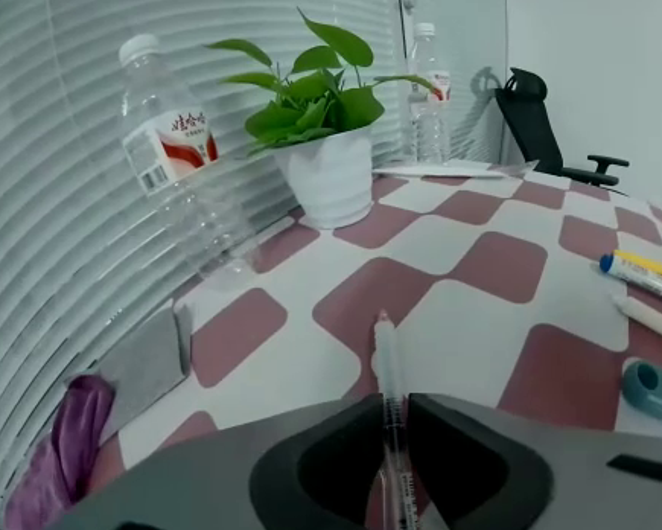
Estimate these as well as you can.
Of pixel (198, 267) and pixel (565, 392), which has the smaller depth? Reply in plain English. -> Pixel (565, 392) is closer.
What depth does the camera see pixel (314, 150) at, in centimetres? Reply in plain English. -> It's about 19.8 centimetres away.
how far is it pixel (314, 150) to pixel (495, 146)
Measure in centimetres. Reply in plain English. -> Best guess: 143.8 centimetres.
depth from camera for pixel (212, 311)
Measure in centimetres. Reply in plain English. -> 21.2 centimetres or so.
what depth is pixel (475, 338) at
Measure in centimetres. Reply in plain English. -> It's about 11.3 centimetres away.
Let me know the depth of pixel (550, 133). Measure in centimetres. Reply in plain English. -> Estimated at 82.8 centimetres.
